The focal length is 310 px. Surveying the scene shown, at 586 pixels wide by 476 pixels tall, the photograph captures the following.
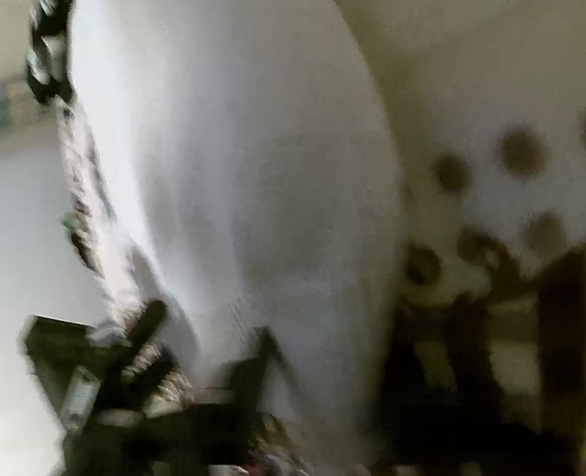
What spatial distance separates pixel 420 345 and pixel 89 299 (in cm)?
214.8

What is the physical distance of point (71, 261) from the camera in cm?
165.8

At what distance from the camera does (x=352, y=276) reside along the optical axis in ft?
0.331

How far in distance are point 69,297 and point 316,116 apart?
2.145 meters

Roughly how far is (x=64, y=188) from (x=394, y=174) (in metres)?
2.241

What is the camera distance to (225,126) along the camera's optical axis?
0.114m

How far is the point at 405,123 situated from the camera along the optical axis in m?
0.076

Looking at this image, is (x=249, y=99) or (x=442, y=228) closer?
(x=442, y=228)

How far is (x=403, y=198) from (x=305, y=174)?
3.2 cm

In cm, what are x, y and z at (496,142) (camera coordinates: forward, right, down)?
(5.8, 4.6, -2.3)

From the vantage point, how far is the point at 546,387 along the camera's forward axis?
6.2 cm

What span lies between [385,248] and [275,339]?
0.231 feet

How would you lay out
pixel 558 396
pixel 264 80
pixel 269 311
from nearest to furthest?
pixel 558 396
pixel 264 80
pixel 269 311

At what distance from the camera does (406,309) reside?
0.318 ft

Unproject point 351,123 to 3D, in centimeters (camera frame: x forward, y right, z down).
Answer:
(8.5, 1.6, -3.3)

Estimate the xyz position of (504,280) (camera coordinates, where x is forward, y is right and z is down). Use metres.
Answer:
(0.068, 0.055, 0.011)

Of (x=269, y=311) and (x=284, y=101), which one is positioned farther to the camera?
(x=269, y=311)

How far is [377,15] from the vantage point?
0.219ft

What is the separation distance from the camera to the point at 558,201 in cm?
5.0

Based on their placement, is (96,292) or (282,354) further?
(96,292)

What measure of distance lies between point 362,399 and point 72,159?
0.765 metres

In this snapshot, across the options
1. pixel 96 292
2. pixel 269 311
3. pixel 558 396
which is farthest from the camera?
pixel 96 292

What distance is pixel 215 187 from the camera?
12.7cm
